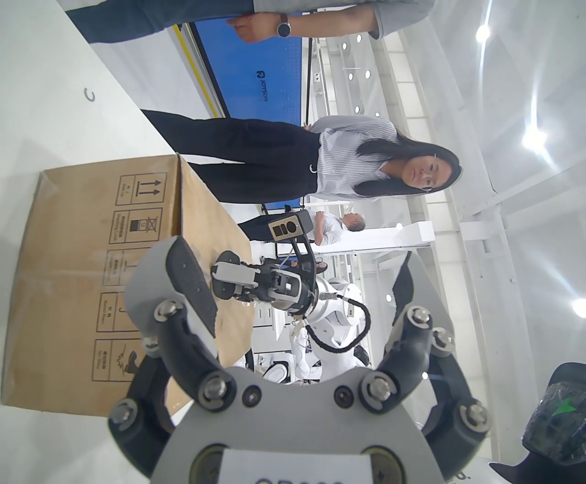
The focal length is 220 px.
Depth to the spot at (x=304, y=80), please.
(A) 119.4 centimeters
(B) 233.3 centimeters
(B)

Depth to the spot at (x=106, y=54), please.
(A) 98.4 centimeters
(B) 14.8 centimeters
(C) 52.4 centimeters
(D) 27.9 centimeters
(A)

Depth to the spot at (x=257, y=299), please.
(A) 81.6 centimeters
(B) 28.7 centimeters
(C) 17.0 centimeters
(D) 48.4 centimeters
(B)

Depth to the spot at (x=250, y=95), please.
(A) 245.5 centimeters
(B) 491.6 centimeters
(A)

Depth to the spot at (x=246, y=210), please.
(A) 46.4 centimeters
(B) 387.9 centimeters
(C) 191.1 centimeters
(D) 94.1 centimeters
(B)

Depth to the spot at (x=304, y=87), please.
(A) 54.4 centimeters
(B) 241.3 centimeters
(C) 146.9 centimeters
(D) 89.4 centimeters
(B)

